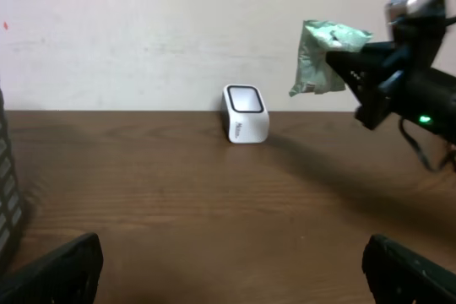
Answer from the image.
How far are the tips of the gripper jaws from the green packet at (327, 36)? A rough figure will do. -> Right now, the green packet at (327, 36) is 31cm from the gripper tips.
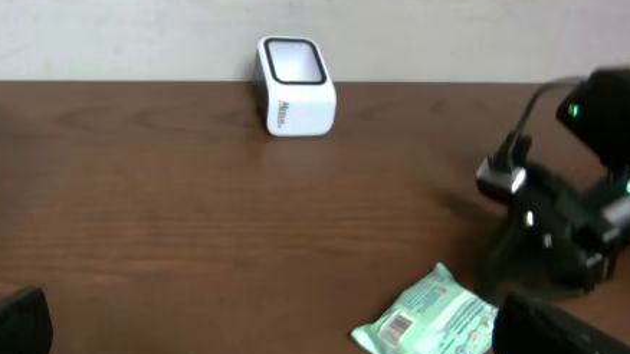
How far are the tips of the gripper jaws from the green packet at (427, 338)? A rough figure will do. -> Right now, the green packet at (427, 338) is 30cm from the gripper tips.
